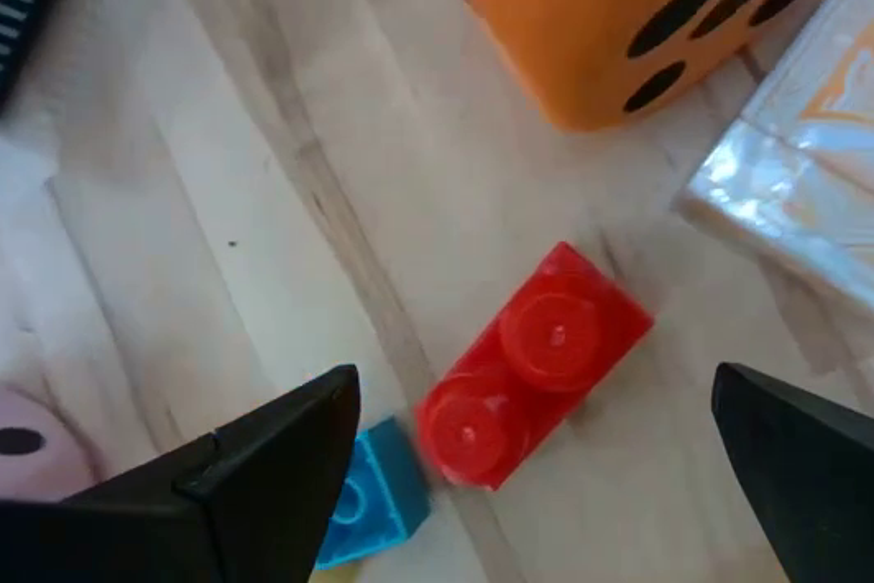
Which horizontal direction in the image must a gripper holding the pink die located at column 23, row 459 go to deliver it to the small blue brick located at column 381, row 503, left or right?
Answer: right
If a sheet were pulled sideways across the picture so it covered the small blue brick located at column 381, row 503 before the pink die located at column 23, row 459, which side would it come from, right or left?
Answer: right
